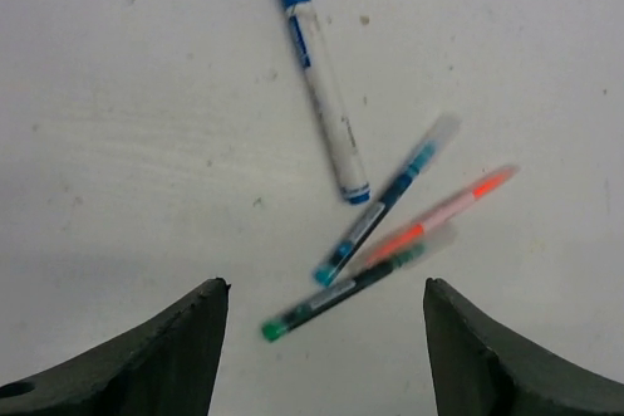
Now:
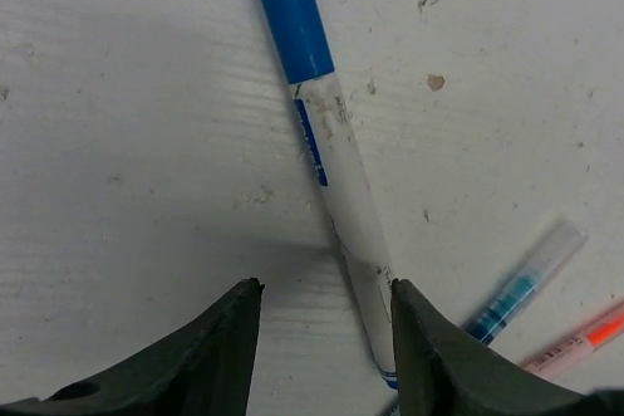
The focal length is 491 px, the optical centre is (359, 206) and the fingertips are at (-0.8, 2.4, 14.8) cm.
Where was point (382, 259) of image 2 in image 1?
[344, 113]
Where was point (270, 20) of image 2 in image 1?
out of view
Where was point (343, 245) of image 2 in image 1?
[319, 106]
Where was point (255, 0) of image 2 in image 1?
out of view
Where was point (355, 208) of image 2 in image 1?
[326, 82]
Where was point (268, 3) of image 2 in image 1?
out of view
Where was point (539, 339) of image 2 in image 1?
[440, 193]
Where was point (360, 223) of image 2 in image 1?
[330, 90]
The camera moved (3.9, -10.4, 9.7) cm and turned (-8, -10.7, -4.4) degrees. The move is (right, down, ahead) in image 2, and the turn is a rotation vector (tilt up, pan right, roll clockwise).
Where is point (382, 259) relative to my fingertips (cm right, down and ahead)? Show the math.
Match in image 1: (344, 113)
Lens distortion: small
Without the rotation = (344, 113) rotated by (8, 10.7, 4.4) degrees = (448, 40)
Parallax in y = 40 - 259 = -219 px
Pixels from centre = 40 - 206 = -166 px
Depth = (focal length · move down - pixels from centre · move ahead) / parallax = (491 · (-10.4) - (-166) · 9.7) / (-219) = (-5106.4 - (-1610.2)) / (-219) = -3496.2 / (-219) = 16.0 cm
Right of the camera = (x - centre x) · depth / focal length = (382 - 359) · 16.0 / 491 = 0.7 cm
Down from the camera = (y - centre y) · depth / focal length = (259 - 206) · 16.0 / 491 = 1.7 cm
From the fingertips = (right, down, depth) - fingertips = (0.7, 1.7, 16.0) - (-0.8, 2.4, 14.8) = (1.5, -0.7, 1.2) cm
Between the fingers? maybe
